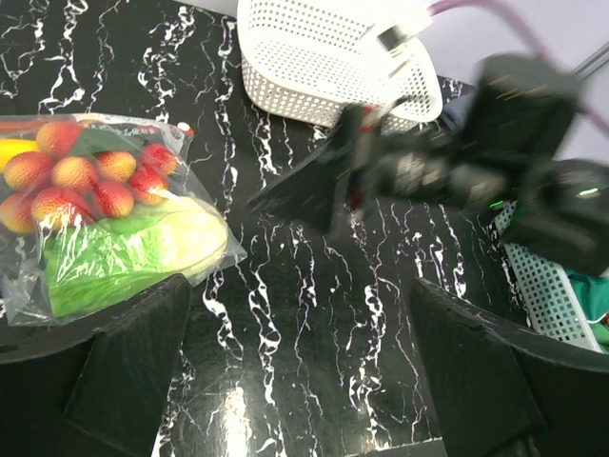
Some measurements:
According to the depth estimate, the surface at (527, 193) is 0.259m from the camera.
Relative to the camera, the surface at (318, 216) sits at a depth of 0.287m.
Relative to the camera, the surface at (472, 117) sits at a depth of 0.248m.
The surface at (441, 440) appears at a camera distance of 0.464m.
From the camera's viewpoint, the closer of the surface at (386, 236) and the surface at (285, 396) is the surface at (285, 396).
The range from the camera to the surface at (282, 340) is 0.447m.
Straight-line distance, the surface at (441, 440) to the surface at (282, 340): 0.240m.
